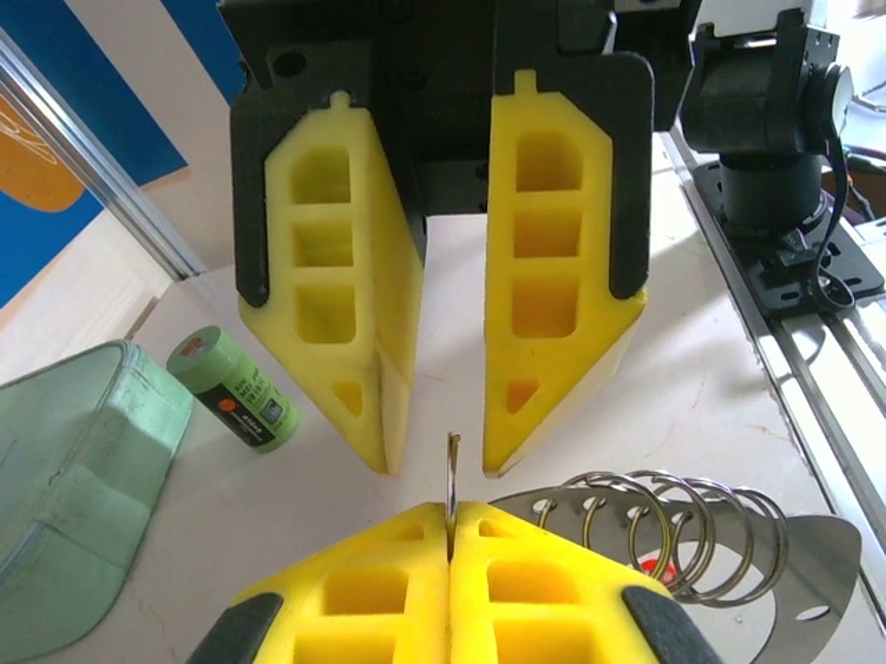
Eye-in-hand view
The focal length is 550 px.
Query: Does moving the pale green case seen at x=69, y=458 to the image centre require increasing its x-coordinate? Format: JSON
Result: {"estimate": "yes"}
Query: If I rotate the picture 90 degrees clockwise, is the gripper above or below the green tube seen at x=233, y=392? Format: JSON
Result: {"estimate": "below"}
